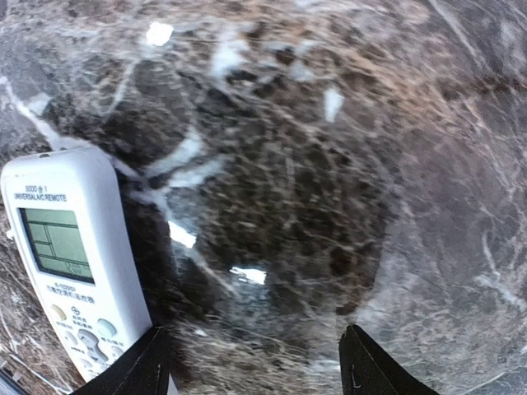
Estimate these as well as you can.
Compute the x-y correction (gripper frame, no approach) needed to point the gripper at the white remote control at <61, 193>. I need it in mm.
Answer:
Left: 55 millimetres, then up: 60 millimetres
